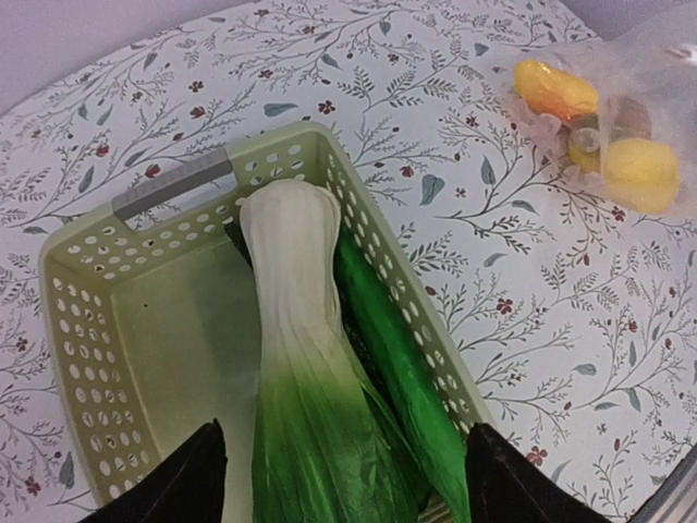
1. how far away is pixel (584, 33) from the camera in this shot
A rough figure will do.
428 mm
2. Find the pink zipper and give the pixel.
Not in this picture
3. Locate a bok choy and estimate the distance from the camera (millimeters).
(294, 327), 188 mm
